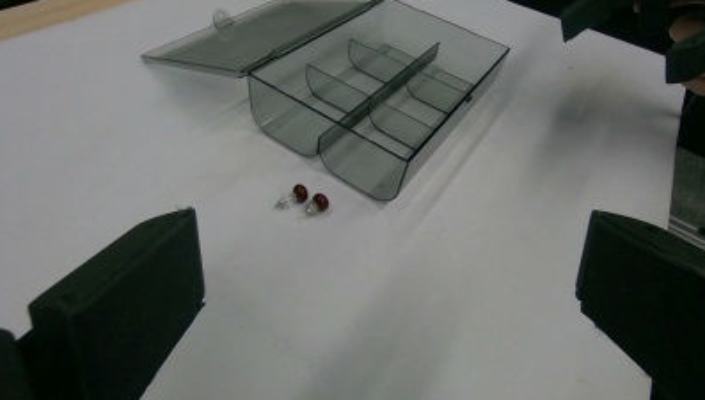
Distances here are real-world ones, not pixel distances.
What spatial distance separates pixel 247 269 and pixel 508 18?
435mm

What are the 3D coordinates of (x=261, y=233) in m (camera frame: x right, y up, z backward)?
(-0.054, -0.020, -0.230)

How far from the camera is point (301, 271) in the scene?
0.715 feet

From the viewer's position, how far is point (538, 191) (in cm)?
28.2

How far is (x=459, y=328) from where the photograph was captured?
0.684 feet

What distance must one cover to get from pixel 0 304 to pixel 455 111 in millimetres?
272

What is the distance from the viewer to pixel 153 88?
300 mm

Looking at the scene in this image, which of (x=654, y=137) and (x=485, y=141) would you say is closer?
(x=485, y=141)

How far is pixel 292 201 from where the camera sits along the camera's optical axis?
0.247 m

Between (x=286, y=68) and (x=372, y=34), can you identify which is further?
(x=372, y=34)

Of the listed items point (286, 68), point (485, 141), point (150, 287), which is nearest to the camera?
point (150, 287)

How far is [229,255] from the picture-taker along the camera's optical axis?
0.219 meters

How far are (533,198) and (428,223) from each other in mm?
87

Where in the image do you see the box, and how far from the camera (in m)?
[361,166], 0.240 m

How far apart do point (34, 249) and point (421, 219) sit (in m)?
0.221

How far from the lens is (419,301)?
0.216 metres

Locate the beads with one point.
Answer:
(322, 201)

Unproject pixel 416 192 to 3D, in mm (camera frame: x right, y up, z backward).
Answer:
(44, 5, -266)

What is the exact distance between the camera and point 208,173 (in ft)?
0.833
